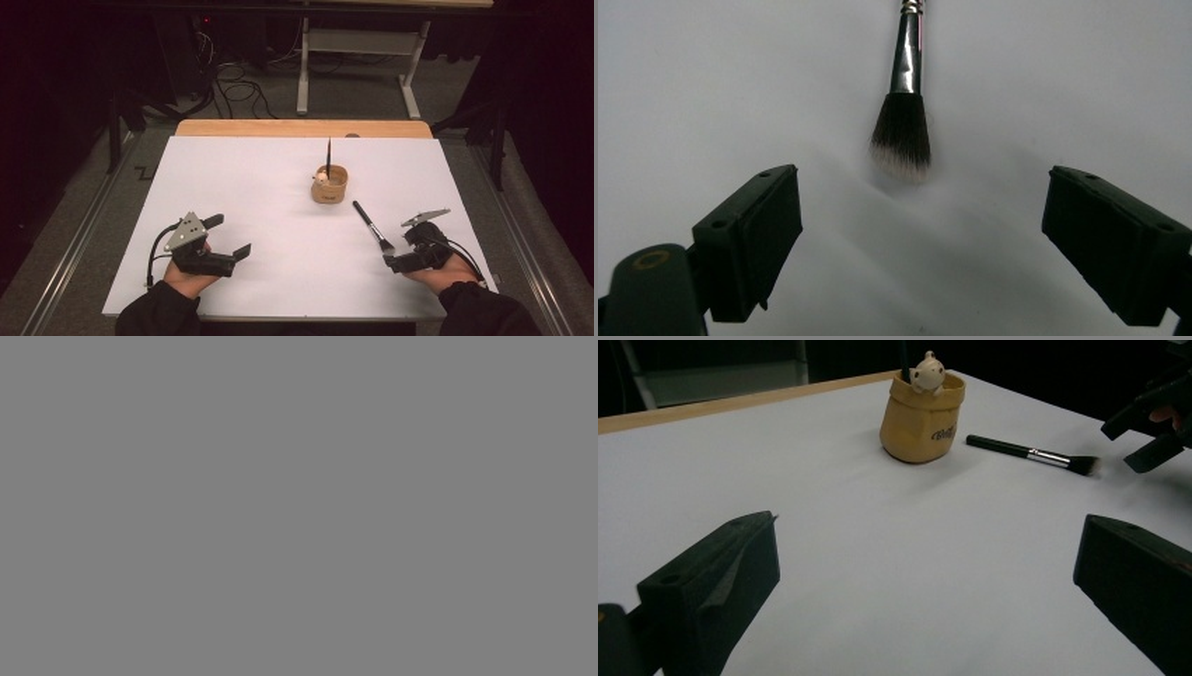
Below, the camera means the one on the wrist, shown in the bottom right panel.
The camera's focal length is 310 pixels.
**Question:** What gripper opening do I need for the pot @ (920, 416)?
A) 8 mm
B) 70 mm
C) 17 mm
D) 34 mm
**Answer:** B

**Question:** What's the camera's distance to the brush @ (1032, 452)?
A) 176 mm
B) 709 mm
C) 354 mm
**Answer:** C

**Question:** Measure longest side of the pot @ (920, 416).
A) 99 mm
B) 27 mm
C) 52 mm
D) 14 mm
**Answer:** A

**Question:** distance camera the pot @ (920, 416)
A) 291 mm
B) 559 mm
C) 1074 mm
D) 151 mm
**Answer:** A

